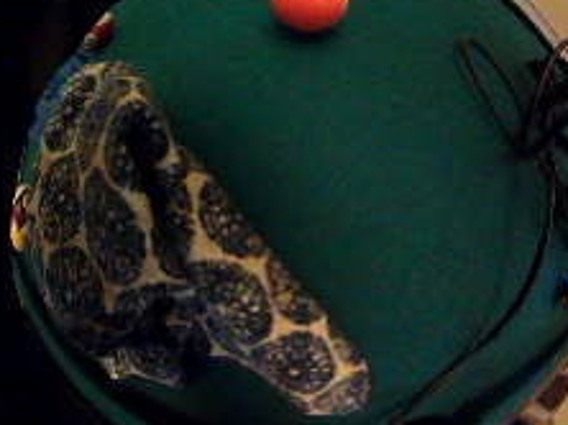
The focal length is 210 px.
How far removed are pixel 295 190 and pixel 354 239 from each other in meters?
0.047

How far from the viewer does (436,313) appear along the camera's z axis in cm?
11.6

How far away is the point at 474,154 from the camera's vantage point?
0.119 meters

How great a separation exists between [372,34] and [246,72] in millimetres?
122

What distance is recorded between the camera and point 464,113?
0.399 feet

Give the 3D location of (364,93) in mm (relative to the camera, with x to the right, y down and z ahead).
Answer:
(57, -87, 128)

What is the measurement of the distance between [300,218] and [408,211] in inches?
2.81

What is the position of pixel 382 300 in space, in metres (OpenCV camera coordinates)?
(0.061, 0.060, 0.119)

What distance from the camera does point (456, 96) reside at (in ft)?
0.403

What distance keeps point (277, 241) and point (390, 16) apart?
9.76 inches

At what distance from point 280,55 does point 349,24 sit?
8.0 centimetres

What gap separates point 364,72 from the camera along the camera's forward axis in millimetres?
129

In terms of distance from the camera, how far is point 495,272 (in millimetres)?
114

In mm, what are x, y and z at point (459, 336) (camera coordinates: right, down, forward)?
(139, 113, 113)

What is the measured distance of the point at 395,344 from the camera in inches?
4.62

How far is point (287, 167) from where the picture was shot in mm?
128

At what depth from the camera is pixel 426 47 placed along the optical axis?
127 mm

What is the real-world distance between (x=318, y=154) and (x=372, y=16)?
0.172 metres
